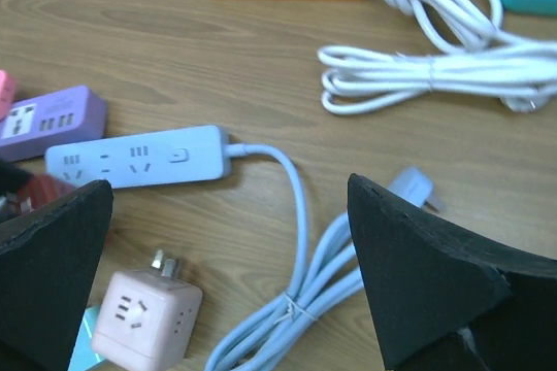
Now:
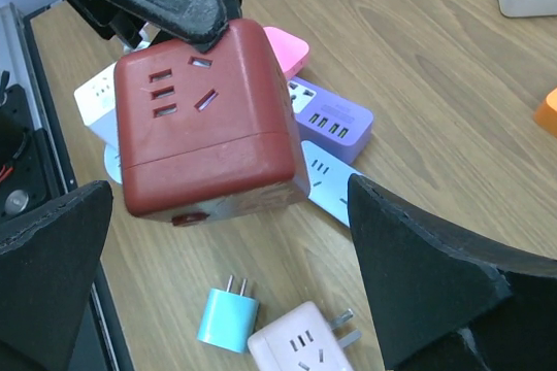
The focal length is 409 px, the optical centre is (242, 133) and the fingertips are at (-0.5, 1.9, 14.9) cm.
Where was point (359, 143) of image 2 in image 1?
[92, 116]
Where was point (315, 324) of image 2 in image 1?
[127, 286]
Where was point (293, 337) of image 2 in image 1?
[116, 311]
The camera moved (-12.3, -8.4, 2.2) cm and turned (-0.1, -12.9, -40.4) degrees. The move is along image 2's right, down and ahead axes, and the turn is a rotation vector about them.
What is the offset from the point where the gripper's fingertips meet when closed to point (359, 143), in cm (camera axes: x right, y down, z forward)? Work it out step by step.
Match in image 1: (92, 116)
Lens distortion: small
Corrected for the turn = (92, 116) rotated by (0.1, 12.9, 40.4) degrees = (227, 58)
Disparity in x = 227 − 359 = -132 px
Pixels from centre = 227 − 242 = -15 px
Depth = (focal length × move right − pixels from centre × move ahead) / disparity = (409 × (-12.3) − (-15) × 2.2) / (-132) = (-5030.7 − (-33)) / (-132) = -4997.7 / (-132) = 37.9 cm
Right of the camera = (x − centre x) × depth / focal length = (359 − 242) × 37.9 / 409 = 10.8 cm
Down from the camera = (y − centre y) × depth / focal length = (143 − 133) × 37.9 / 409 = 0.9 cm
From the fingertips = (right, down, depth) − fingertips = (10.8, 0.9, 37.9) − (-0.5, 1.9, 14.9) = (11.3, -1.0, 23.0) cm
Between the fingers? no
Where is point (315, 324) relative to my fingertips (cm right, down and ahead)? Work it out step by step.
Match in image 1: (127, 286)
Lens distortion: small
Corrected for the turn = (127, 286) rotated by (0.1, 12.9, 40.4) degrees = (149, 202)
Disparity in x = 149 − 315 = -166 px
Pixels from centre = 149 − 242 = -93 px
Depth = (focal length × move right − pixels from centre × move ahead) / disparity = (409 × (-12.3) − (-93) × 2.2) / (-166) = (-5030.7 − (-204.6)) / (-166) = -4826.1 / (-166) = 29.1 cm
Right of the camera = (x − centre x) × depth / focal length = (315 − 242) × 29.1 / 409 = 5.2 cm
Down from the camera = (y − centre y) × depth / focal length = (324 − 133) × 29.1 / 409 = 13.6 cm
From the fingertips = (right, down, depth) − fingertips = (5.2, 13.6, 29.1) − (-0.5, 1.9, 14.9) = (5.7, 11.7, 14.2) cm
Between the fingers? no
